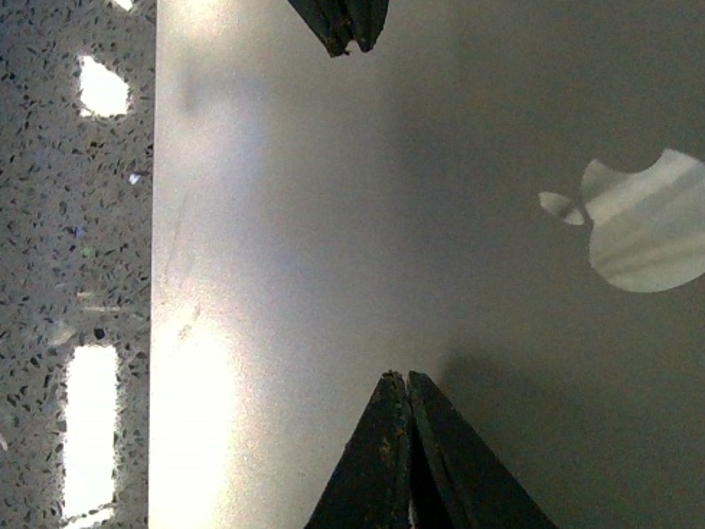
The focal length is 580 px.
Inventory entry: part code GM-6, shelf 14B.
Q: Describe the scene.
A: A silver Apple device, probably a closed laptop, lies on a grey speckled surface. Dark gripper fingers reach in from the top and bottom of the view. Bright light reflects off both the device and the surface.
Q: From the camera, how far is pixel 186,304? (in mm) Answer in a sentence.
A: Pixel 186,304 sits about 126 millimeters away.
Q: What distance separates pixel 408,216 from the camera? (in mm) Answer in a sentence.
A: Pixel 408,216 sits about 118 millimeters away.
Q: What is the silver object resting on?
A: The silver object is resting on a grey speckled surface.
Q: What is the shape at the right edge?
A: An apple-shaped logo.
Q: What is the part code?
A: The part code is GM-6.
